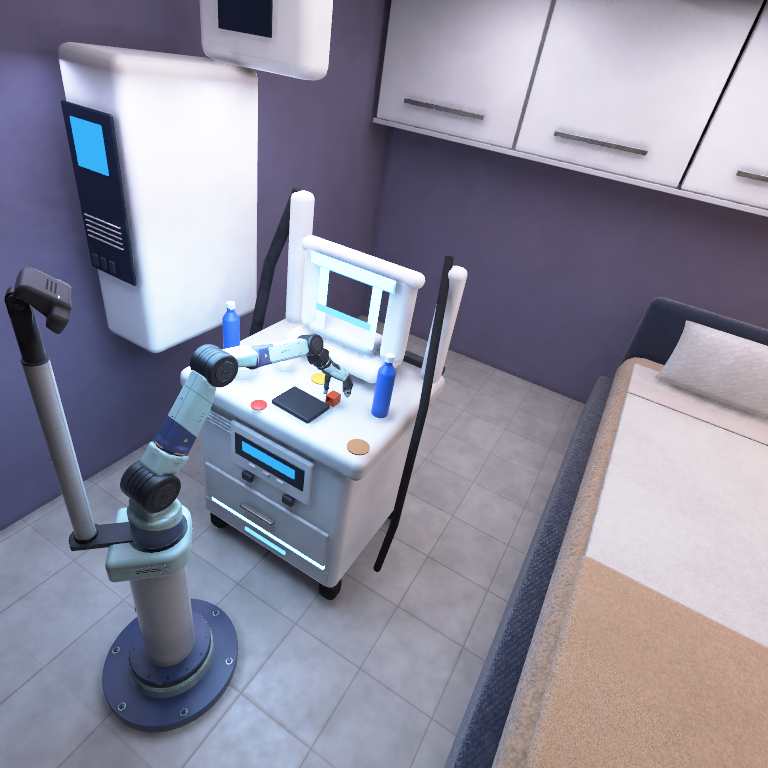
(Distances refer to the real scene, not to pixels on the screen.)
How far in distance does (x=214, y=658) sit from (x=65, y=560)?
2.838ft

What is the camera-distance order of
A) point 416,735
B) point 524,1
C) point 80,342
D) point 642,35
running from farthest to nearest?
point 524,1
point 642,35
point 80,342
point 416,735

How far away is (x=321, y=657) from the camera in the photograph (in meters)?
1.999

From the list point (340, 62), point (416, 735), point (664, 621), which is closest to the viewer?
point (664, 621)

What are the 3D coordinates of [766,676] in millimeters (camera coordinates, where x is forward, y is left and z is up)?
(1371, -1081, -827)

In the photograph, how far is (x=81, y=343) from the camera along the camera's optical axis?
222.8 cm

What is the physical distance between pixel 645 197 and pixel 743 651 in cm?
270.4

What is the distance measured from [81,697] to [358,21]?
12.198ft

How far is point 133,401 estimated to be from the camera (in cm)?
262.9

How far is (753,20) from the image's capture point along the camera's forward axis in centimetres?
235.1

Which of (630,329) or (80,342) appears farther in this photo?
(630,329)

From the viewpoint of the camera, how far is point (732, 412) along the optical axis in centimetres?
267.8

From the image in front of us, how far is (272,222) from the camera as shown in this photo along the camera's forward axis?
3.036 m

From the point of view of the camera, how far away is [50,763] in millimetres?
1593

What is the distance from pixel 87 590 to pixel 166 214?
1612 mm

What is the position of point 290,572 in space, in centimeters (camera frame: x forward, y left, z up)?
(229.6, 44.3, -89.2)

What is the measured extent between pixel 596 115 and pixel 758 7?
0.785 m

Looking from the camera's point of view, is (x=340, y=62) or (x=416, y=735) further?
(x=340, y=62)

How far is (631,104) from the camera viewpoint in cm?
271.7

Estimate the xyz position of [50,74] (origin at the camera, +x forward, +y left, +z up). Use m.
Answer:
(1.717, 1.181, 1.096)

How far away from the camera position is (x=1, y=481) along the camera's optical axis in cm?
215.3

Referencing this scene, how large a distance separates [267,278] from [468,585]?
176.6 cm
